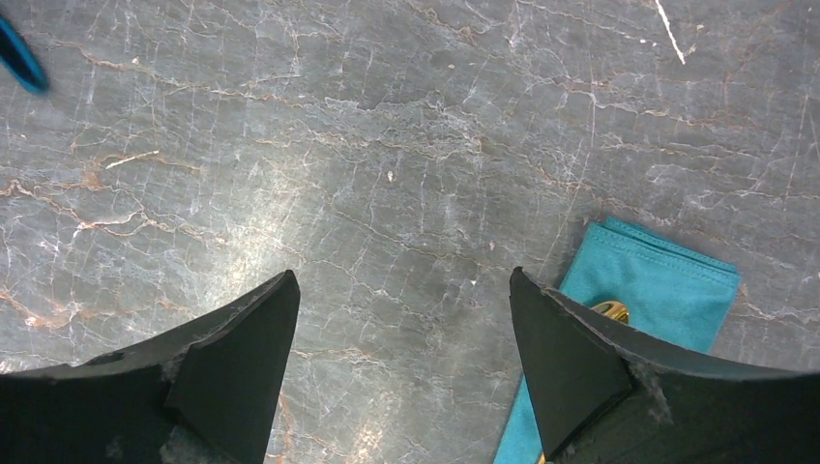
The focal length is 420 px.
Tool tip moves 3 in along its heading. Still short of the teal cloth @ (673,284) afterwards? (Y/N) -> N
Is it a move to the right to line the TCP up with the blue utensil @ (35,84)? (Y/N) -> N
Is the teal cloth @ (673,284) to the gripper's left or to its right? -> right
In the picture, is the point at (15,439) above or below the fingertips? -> below
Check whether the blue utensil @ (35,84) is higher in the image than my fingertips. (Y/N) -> Y
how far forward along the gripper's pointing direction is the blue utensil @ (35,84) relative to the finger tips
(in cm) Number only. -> 14.6
